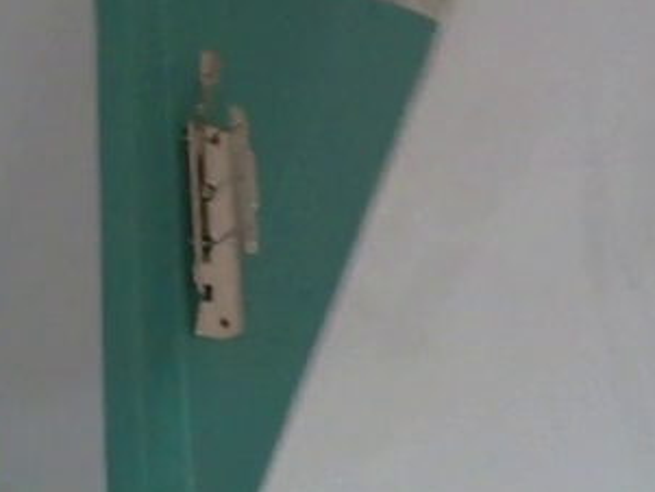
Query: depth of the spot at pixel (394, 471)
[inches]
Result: About 9.3 inches.
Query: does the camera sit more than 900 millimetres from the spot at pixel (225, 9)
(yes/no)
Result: no
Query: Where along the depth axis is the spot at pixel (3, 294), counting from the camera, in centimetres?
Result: Maybe 33.3 centimetres.
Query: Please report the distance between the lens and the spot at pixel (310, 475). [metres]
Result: Depth: 0.240 metres.
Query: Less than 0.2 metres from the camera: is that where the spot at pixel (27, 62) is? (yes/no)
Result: no
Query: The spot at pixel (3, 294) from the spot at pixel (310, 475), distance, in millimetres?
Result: ~156 millimetres
